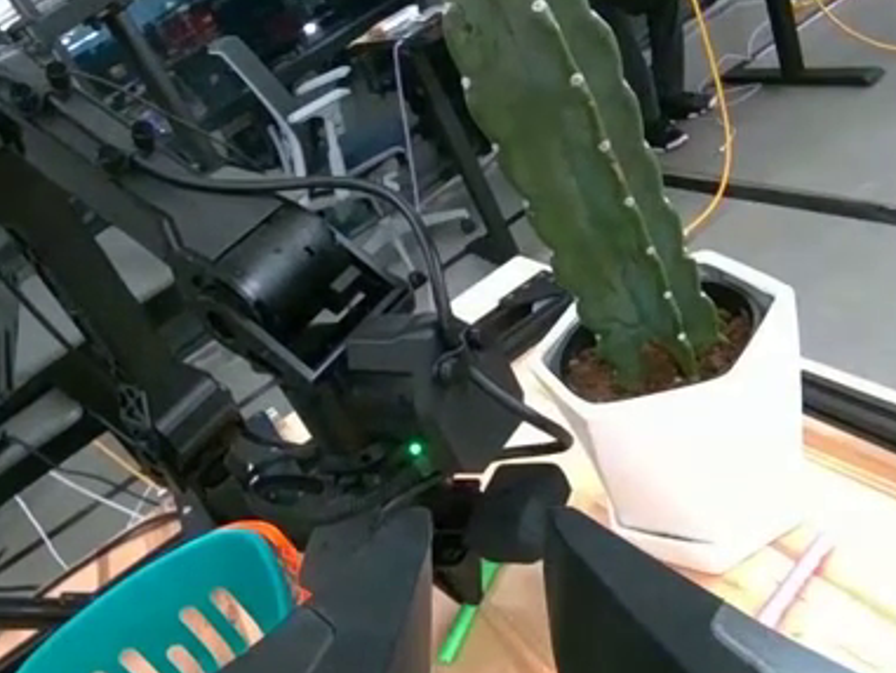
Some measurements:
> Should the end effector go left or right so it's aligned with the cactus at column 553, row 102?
right
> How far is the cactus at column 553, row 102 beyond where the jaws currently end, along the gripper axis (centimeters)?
roughly 25.0 centimeters
